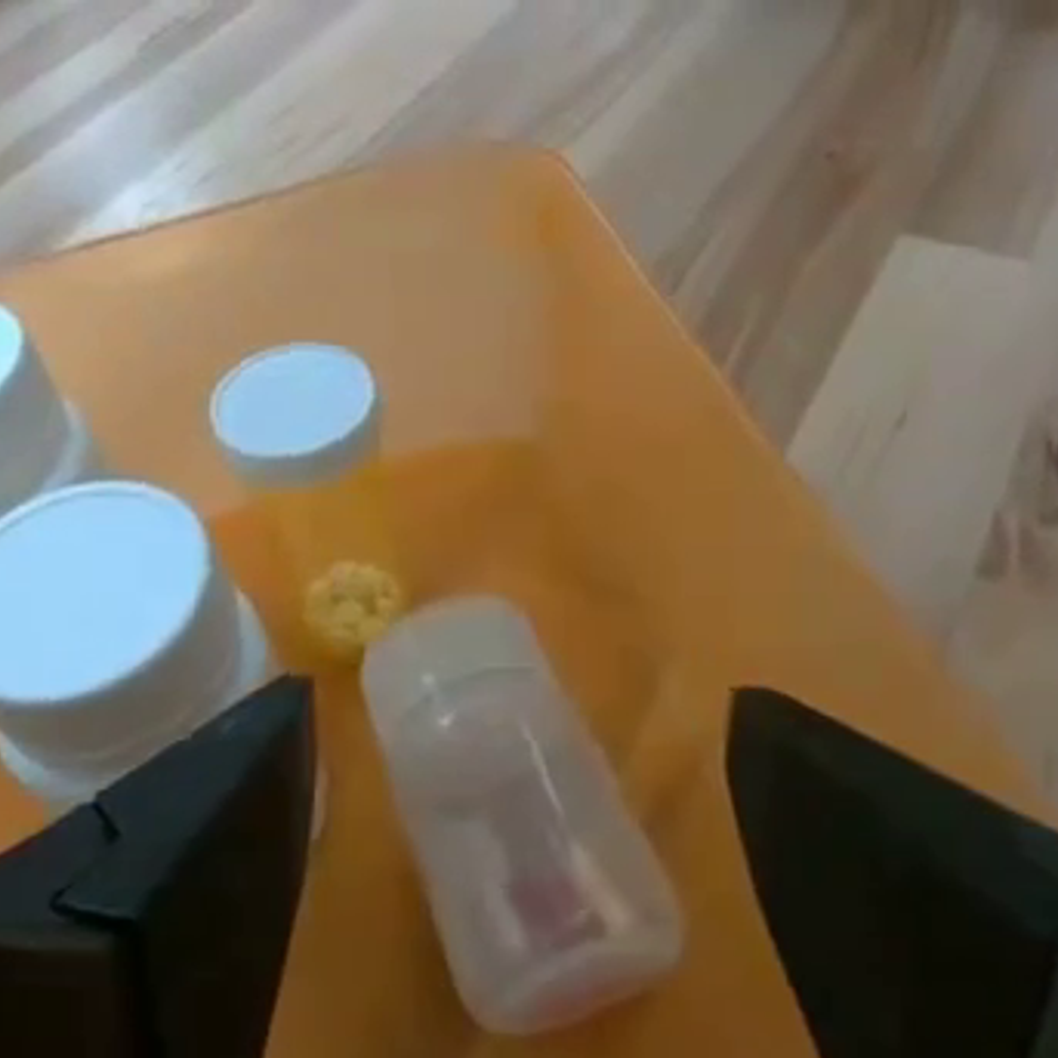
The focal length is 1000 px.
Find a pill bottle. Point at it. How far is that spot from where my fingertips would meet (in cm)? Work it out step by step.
Where the fingertips would meet: at (538, 739), depth ≈ 11.0 cm
Pill bottle: at (550, 899), depth ≈ 15.2 cm
Forward = object depth - fingertip depth = 15.2 - 11.0 = 4.2 cm
Right of the fingertips ≈ 0.6 cm
Down from the fingertips ≈ 3.2 cm
Straight-line distance = sqrt(forward^2 + right^2 + down^2) = sqrt(4.2^2 + 0.6^2 + 3.2^2) = 5.3 cm
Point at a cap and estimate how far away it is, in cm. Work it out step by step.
Location: (297, 405)
Opposite edges: (211, 413), (377, 413)
Span in pixels = 377 - 211 = 166 px
True span ≈ 2.8 cm
Distance = focal length * true span / span in pixels = 1000 * 2.8 / 166 = 16.9 cm
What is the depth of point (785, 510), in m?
0.226
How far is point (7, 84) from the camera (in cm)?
40.1
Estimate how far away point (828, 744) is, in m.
0.088
